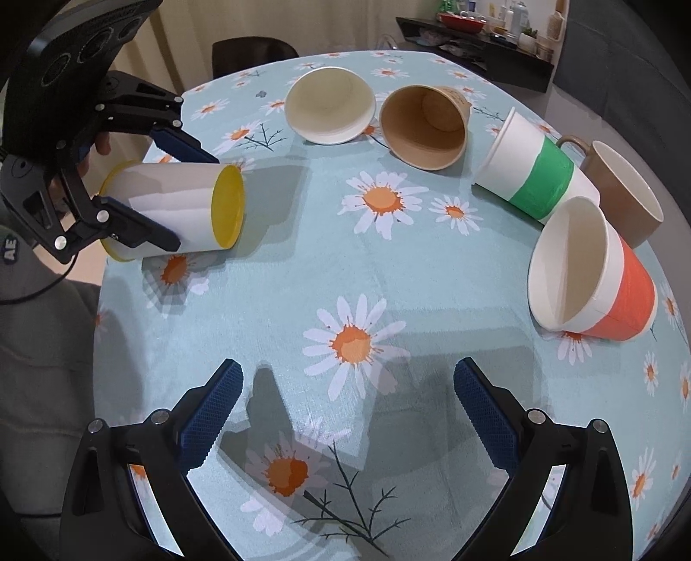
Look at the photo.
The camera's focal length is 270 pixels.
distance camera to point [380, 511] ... 9 centimeters
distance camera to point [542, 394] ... 11 centimeters
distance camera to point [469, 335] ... 13 centimeters
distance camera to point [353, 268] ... 15 centimeters
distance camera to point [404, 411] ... 12 centimeters
